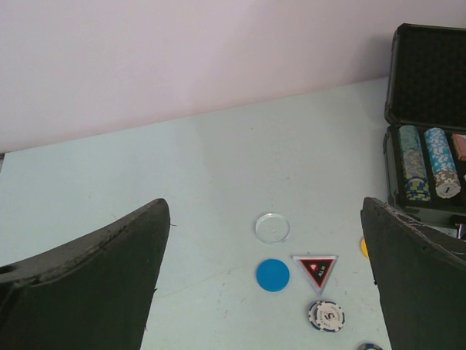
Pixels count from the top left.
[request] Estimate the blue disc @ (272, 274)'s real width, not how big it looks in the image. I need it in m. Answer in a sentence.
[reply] Edge to edge, the blue disc @ (272, 274) spans 0.050 metres.
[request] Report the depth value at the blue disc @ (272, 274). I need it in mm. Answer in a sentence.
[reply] Along the camera's viewing axis, the blue disc @ (272, 274) is 498 millimetres out.
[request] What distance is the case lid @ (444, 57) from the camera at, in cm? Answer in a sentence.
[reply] From where the picture was taken, the case lid @ (444, 57) is about 65.9 centimetres away.
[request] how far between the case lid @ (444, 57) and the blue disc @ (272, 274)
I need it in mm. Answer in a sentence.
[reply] The Euclidean distance from the case lid @ (444, 57) to the blue disc @ (272, 274) measures 541 millimetres.
